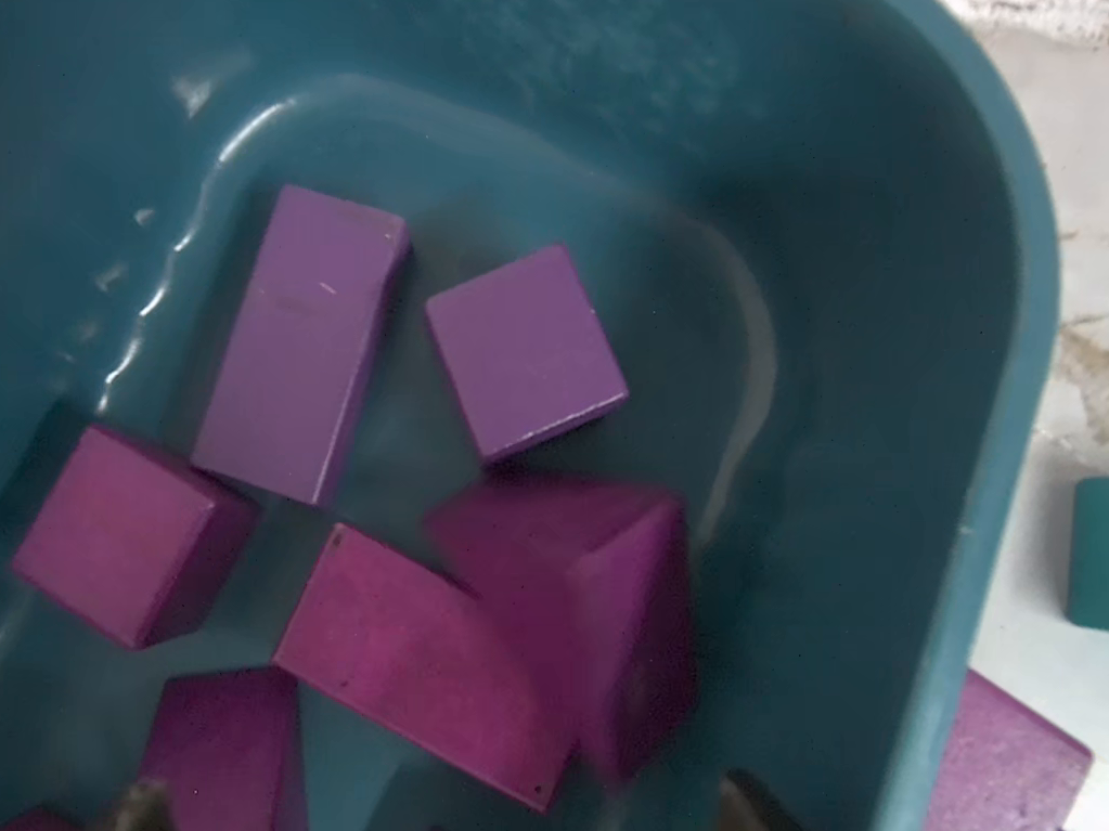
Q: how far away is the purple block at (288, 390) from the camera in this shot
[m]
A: That's 0.144 m.
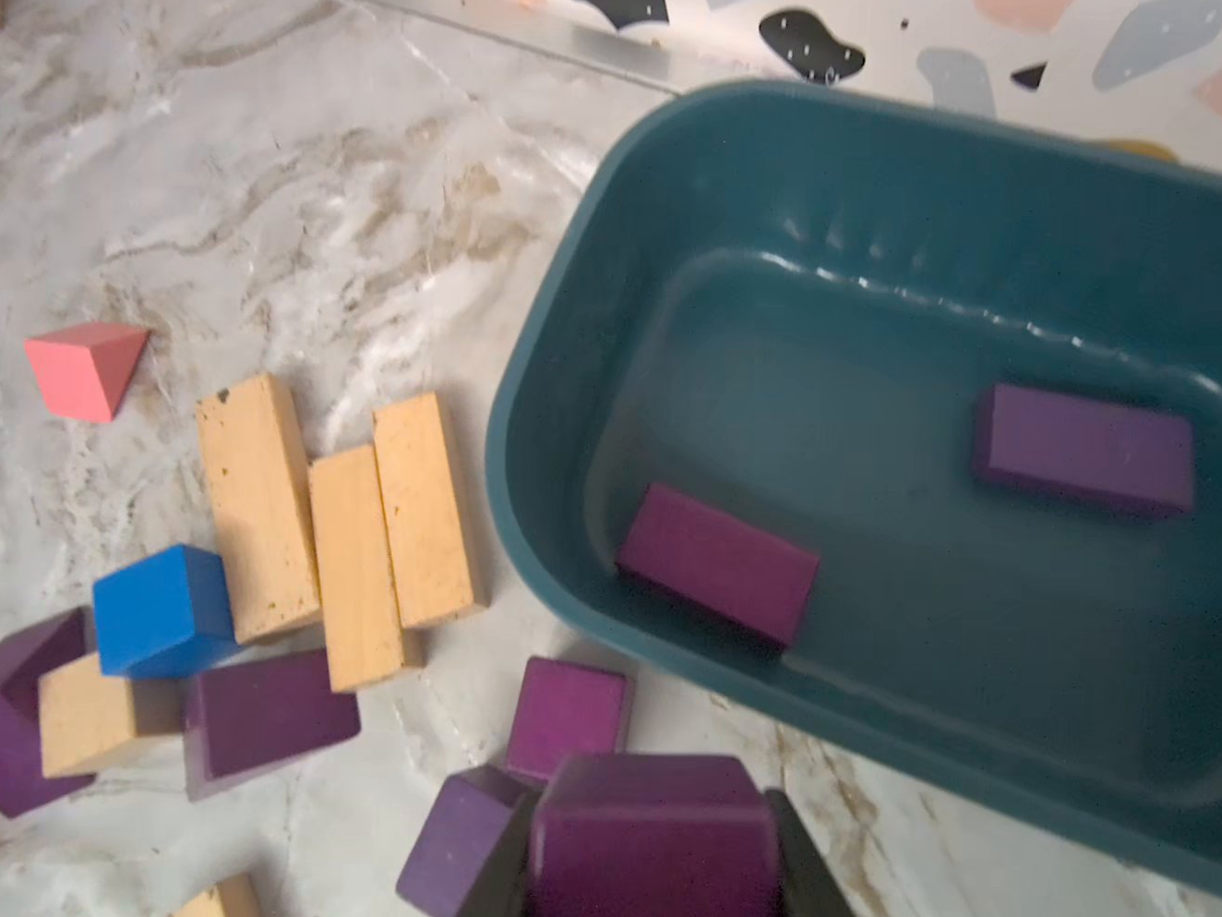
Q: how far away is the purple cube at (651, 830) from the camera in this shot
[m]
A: That's 0.076 m.
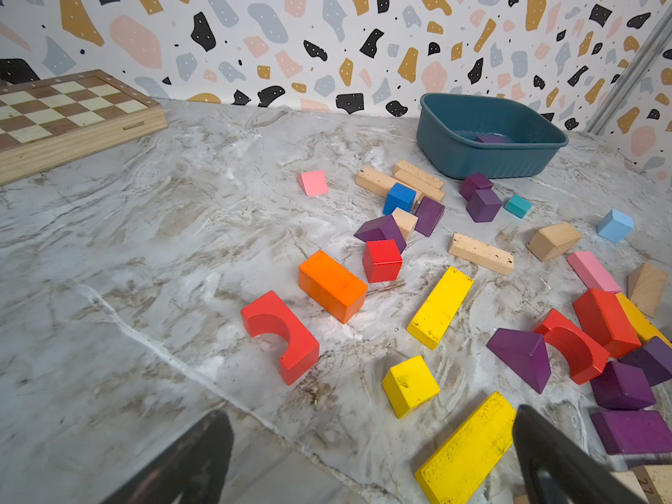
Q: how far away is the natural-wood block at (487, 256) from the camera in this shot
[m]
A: That's 0.321 m.
